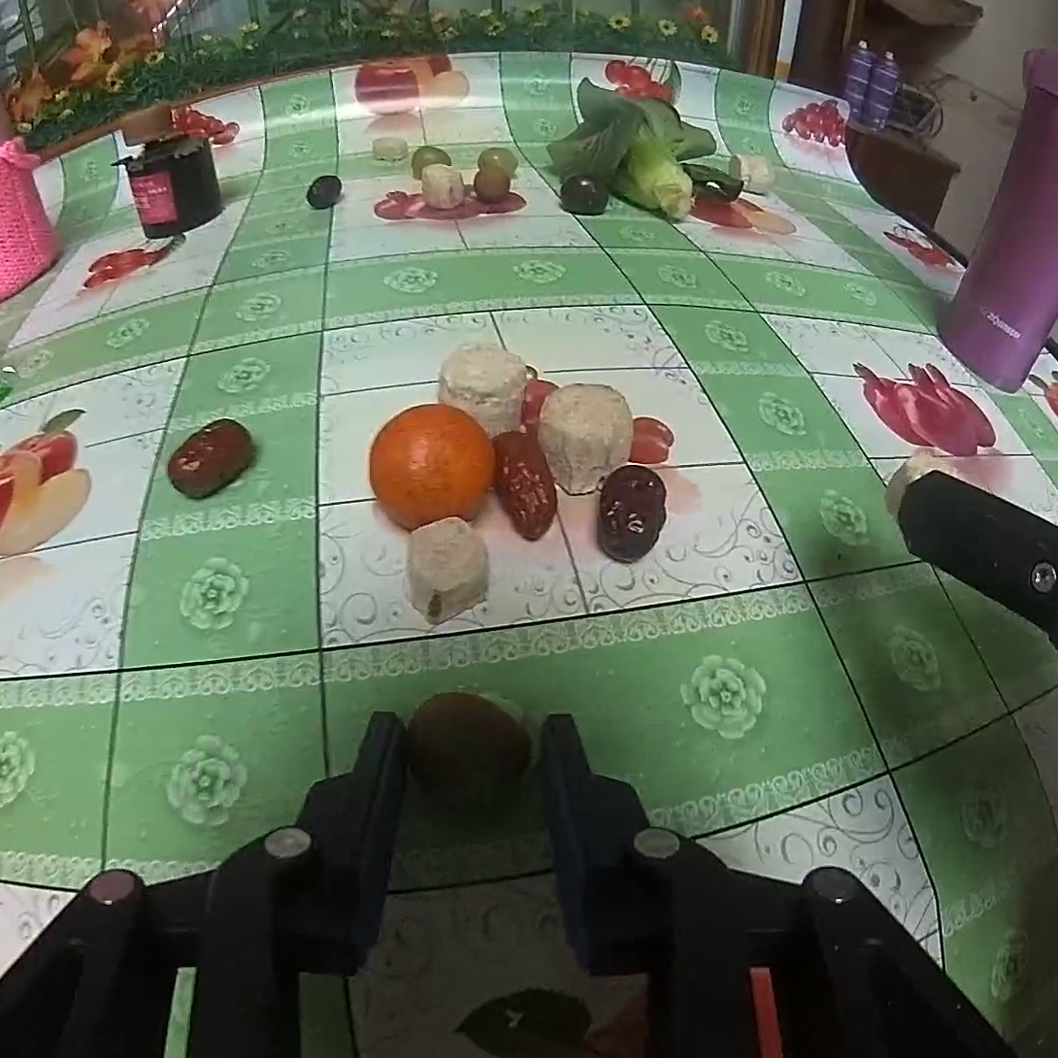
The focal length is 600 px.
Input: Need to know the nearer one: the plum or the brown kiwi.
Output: brown kiwi
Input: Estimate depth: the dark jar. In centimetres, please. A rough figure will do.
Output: 27
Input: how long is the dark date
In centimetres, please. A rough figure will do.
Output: 3
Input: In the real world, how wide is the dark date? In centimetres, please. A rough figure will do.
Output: 2
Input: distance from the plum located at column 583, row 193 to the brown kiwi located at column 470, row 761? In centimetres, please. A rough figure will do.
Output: 30
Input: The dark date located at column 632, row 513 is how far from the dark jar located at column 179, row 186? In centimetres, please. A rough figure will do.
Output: 33
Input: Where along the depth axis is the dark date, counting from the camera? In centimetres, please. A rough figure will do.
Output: 15
